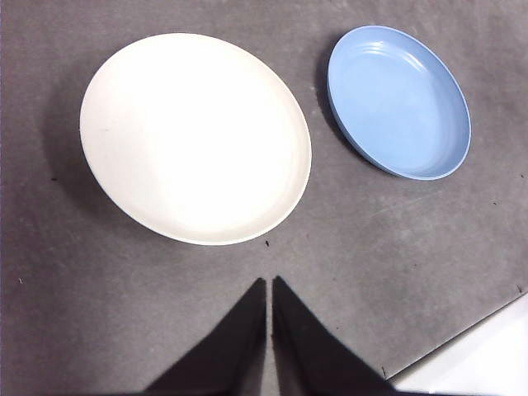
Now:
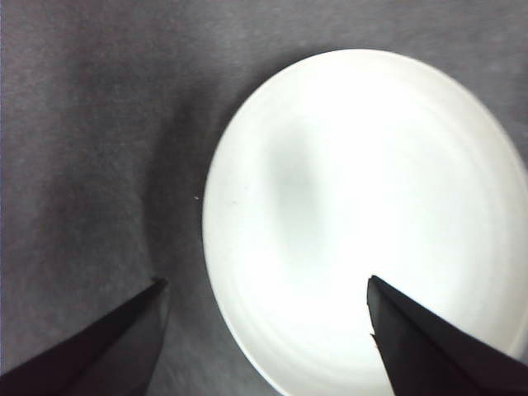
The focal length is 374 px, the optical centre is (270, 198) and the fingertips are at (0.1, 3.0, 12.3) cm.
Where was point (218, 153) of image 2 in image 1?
[89, 95]
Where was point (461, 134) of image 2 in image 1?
[265, 85]
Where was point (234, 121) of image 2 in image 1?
[98, 75]
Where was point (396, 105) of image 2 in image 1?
[216, 68]
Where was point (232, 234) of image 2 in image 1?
[107, 150]
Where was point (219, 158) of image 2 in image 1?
[90, 98]
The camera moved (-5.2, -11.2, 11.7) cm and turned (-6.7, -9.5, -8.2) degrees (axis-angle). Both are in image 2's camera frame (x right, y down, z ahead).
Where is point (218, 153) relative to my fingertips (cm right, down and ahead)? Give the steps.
Same point in image 1: (89, 95)
Lens distortion: small
With the camera's turn undone = (89, 95) rotated by (6.7, 9.5, 8.2) degrees = (173, 34)
Disparity in y = 34 − 153 = -119 px
Pixels from centre = 34 − 198 = -164 px
Depth = (focal length × move down − pixels from centre × move ahead) ÷ disparity = (374 × (-11.2) − (-164) × 11.7) ÷ (-119) = (-4188.8 − (-1918.8)) ÷ (-119) = -2270 ÷ (-119) = 19.1 cm
Right of the camera = (x − centre x) × depth ÷ focal length = (218 − 270) × 19.1 ÷ 374 = -2.7 cm
Down from the camera = (y − centre y) × depth ÷ focal length = (153 − 198) × 19.1 ÷ 374 = -2.3 cm
Offset = (right, down, depth) − fingertips = (-2.7, -2.3, 19.1) − (0.1, 3.0, 12.3) = (-2.8, -5.3, 6.8) cm
If I closed now, would that point be between the fingertips? no
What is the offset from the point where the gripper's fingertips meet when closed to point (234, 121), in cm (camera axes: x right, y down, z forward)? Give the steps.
Same point in image 1: (98, 75)
Lens distortion: small
With the camera's turn undone = (98, 75) rotated by (6.7, 9.5, 8.2) degrees = (184, 14)
Disparity in y = 14 − 121 = -107 px
Pixels from centre = 14 − 198 = -184 px
Depth = (focal length × move down − pixels from centre × move ahead) ÷ disparity = (374 × (-11.2) − (-184) × 11.7) ÷ (-107) = (-4188.8 − (-2152.8)) ÷ (-107) = -2036 ÷ (-107) = 19.0 cm
Right of the camera = (x − centre x) × depth ÷ focal length = (234 − 270) × 19.0 ÷ 374 = -1.8 cm
Down from the camera = (y − centre y) × depth ÷ focal length = (121 − 198) × 19.0 ÷ 374 = -3.9 cm
Offset = (right, down, depth) − fingertips = (-1.8, -3.9, 19.0) − (0.1, 3.0, 12.3) = (-1.9, -6.9, 6.7) cm
If I closed now, would that point be between the fingertips? no
